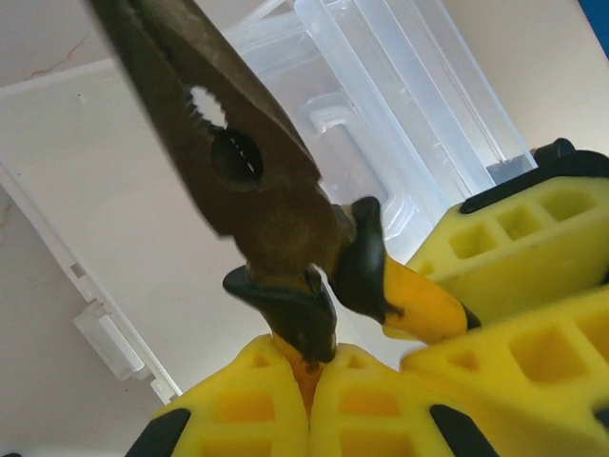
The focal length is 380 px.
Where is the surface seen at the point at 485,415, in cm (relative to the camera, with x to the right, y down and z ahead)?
(3.5, 3.6, 7.1)

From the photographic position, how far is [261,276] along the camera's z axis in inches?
2.93

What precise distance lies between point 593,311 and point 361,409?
49 millimetres

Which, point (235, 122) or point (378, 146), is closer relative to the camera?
point (235, 122)

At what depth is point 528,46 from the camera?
507 mm

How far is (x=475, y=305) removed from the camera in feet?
0.33

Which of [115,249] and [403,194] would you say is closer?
[115,249]

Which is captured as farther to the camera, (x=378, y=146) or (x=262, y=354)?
(x=378, y=146)

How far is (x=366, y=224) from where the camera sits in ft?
0.26

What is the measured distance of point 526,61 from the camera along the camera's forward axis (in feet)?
1.70

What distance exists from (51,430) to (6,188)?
0.15 metres

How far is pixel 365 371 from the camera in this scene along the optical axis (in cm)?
7.6

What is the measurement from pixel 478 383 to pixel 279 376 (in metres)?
0.04

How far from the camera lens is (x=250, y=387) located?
7.1 cm

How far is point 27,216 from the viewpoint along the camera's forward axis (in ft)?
0.76

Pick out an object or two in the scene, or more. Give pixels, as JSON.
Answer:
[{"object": "open case", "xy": [381, 114]}]

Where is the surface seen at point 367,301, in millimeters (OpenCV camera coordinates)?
(14, 16, 82)

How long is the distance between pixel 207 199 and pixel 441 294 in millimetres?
60
